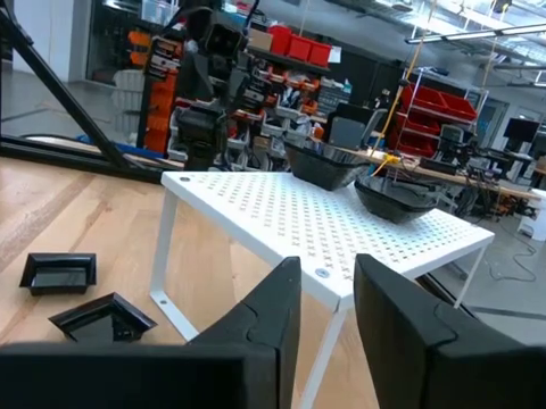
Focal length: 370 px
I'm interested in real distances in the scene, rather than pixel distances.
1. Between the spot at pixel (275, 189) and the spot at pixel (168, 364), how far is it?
0.36 m.
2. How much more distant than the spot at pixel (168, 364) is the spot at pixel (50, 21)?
3.99 m.
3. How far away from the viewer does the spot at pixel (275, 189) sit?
0.39 m.
